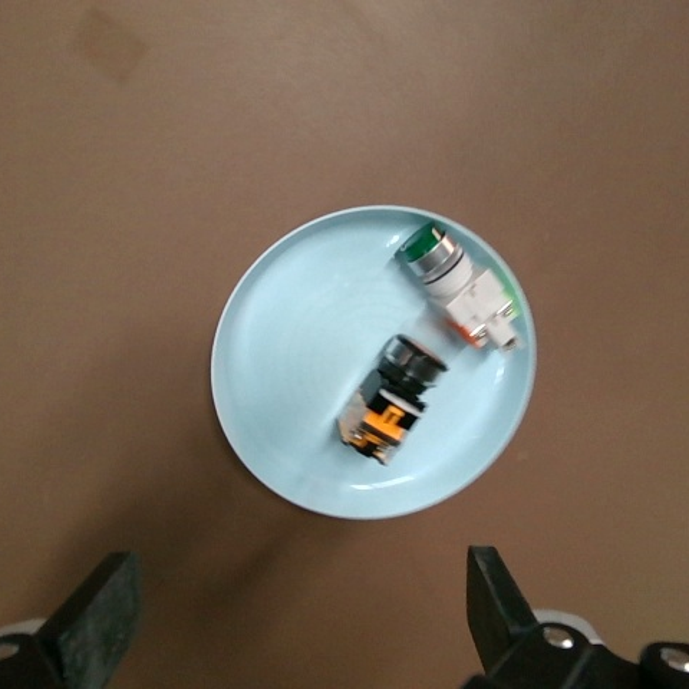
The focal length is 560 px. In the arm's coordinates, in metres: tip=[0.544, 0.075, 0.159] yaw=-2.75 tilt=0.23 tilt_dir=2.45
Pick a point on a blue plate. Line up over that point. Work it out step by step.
Blue plate: pixel (313, 312)
Spot straight below the gripper: (292, 375)
Gap right in the picture ≈ 0.014 m
Gap up in the picture ≈ 0.036 m
Picture right, in the arm's axes = (cos(yaw), sin(yaw)) = (cos(-2.75), sin(-2.75)) = (-0.924, -0.382)
Picture up, in the arm's axes = (-sin(yaw), cos(yaw)) = (0.382, -0.924)
Move = gap right × picture right + gap up × picture up = 0.014 × (-0.924, -0.382) + 0.036 × (0.382, -0.924) = (0.001, -0.039) m
Target = tip + move = (0.544, 0.075) + (0.001, -0.039) = (0.545, 0.036) m
Distance to move = √(0.001² + (-0.039)²) = 0.039 m
Lined up before the move (within 0.02 m)? 0.039 ≥ 0.02, so no
